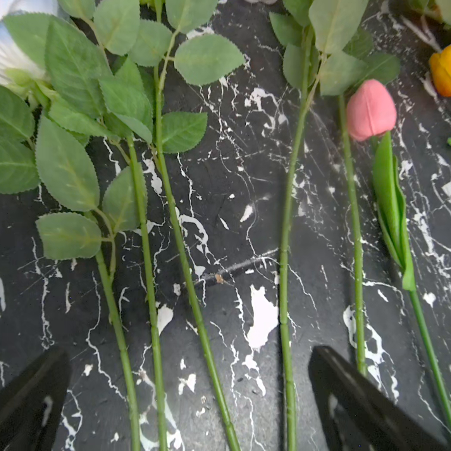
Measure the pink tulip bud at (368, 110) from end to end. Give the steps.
Real span ~ 4.1 cm
Endpoints: (360, 86), (377, 135)
Span in pixels = sqrt((377 - 360)**2 + (135 - 86)**2) = 52 px
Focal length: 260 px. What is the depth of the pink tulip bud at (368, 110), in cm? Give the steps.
Distance from the camera = focal length * real span / span in pixels = 260 * 4.1 / 52 = 20.5 cm
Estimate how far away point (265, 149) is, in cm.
22.6
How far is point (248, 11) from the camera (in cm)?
25.9
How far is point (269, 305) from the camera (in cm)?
19.7
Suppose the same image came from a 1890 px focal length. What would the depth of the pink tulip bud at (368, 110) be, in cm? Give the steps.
Distance from the camera = focal length * real span / span in pixels = 1890 * 4.1 / 52 = 149.0 cm
